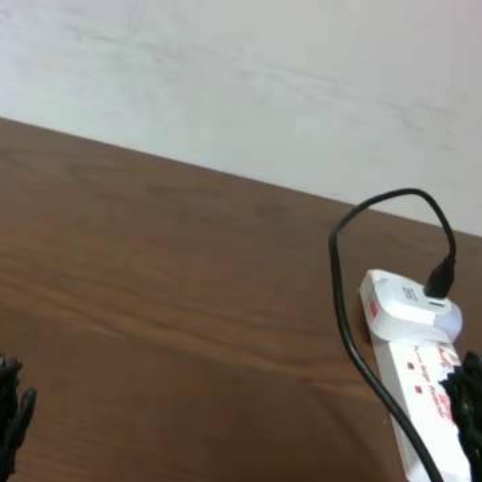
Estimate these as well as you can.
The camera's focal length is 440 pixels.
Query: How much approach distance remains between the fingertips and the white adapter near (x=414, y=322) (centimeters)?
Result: Close to 19.9 centimeters.
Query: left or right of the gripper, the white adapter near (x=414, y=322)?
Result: Right, I think.
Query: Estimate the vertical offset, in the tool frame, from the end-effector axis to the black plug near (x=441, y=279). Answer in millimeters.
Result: The gripper should go 95 millimeters down.
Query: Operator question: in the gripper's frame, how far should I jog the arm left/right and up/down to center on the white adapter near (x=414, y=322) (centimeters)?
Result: Shift 13.9 centimeters right and 12.0 centimeters down.
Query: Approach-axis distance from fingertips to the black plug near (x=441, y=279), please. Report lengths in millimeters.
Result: I'd say 220 millimeters.
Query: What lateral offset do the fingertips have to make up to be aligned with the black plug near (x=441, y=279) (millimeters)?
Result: Looks like 163 millimeters right.
